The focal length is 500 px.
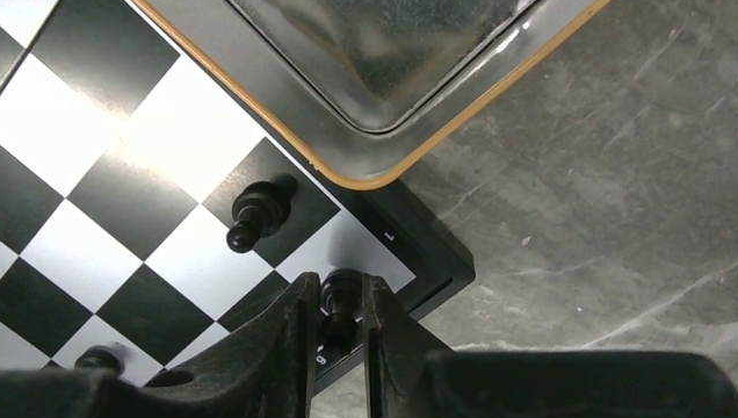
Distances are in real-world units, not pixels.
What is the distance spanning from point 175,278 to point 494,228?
109mm

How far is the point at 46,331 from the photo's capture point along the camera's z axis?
18.1cm

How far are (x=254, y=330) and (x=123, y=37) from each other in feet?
0.309

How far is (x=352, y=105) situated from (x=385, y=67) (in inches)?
0.59

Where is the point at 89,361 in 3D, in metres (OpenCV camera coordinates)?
(-0.101, 0.055, 0.179)

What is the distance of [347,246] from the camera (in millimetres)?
159

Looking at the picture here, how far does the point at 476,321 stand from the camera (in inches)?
7.32

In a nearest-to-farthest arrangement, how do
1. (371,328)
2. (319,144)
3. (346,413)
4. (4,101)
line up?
(371,328) → (319,144) → (4,101) → (346,413)

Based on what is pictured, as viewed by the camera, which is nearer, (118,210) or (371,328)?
(371,328)

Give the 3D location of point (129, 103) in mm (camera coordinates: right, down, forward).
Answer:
(-69, -30, 144)

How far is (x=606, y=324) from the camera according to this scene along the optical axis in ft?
0.600

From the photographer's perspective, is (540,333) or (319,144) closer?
(319,144)

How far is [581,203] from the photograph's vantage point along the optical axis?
0.165m

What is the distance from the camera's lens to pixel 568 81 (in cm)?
15.0

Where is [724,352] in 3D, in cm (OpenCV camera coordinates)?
(13.1, 5.3, 18.4)

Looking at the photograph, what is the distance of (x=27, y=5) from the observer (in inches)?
5.31

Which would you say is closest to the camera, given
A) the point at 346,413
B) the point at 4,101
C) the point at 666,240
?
the point at 4,101

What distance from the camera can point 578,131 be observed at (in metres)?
0.155

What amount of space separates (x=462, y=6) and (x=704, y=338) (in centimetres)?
14.7

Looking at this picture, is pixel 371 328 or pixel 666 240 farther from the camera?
pixel 666 240

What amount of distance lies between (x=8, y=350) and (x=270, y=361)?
165mm

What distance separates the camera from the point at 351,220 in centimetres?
15.5

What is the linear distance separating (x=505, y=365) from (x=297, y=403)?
3.03 inches
